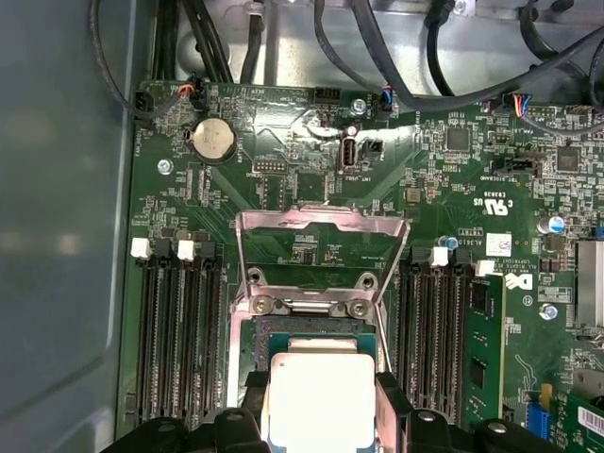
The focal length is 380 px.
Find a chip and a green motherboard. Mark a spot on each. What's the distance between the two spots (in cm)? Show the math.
Chip: at (567, 160), depth ~ 19.1 cm
Green motherboard: at (473, 178), depth ~ 18.9 cm
Gap across the image ~ 5.1 cm
Depth gap = 19.1 - 18.9 = 0.2 cm
Straight-line distance = sqrt(gap across the image**2 + depth gap**2) = sqrt(5.1**2 + 0.2**2) = 5.1 cm
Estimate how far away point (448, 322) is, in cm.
18.1
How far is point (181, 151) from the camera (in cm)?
18.5
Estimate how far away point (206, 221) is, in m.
0.18
